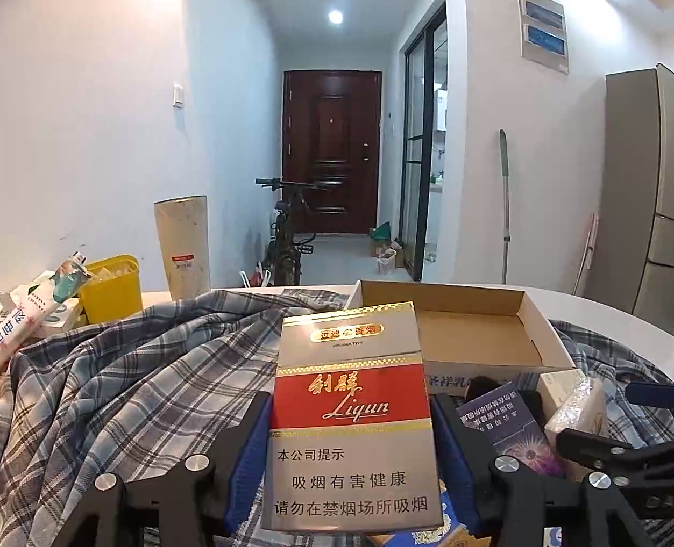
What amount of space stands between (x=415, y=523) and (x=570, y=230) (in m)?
1.979

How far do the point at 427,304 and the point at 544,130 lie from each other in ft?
5.104

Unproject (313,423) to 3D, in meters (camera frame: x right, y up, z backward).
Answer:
(-0.008, -0.049, -0.100)

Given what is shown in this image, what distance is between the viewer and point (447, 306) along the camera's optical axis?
0.436 meters

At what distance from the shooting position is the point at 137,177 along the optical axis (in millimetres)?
912

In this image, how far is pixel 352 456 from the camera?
0.292 feet

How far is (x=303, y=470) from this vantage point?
88 mm

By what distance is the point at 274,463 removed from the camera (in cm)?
9.1

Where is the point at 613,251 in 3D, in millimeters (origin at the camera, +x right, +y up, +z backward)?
(1537, 180, -1374)

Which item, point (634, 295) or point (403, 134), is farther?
point (403, 134)

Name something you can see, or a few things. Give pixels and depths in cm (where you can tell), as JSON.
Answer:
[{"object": "yellow tub", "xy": [113, 286], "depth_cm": 36.8}, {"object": "fridge", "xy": [669, 192]}, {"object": "bicycle", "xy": [288, 230], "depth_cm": 247.0}, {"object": "open cardboard box", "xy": [466, 321], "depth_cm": 41.5}]

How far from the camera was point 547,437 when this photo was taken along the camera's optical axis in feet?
0.534

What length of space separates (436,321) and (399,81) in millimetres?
3300

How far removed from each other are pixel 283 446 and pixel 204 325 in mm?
291

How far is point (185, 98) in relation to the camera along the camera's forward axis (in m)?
1.184

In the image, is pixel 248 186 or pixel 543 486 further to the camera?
pixel 248 186

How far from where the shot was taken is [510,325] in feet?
1.295

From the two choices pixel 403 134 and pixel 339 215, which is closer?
pixel 403 134
